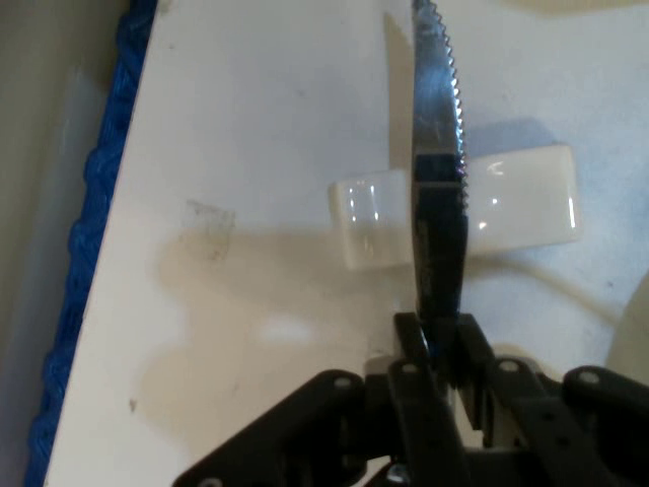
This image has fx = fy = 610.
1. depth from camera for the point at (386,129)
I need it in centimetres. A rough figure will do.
21 centimetres.
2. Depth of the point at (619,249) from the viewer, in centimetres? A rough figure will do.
I'd say 20 centimetres.
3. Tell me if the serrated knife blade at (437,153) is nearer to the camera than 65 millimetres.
no
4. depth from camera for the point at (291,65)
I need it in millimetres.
218 millimetres.
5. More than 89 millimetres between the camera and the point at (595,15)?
yes
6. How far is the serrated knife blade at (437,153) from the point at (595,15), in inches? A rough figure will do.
About 4 inches.
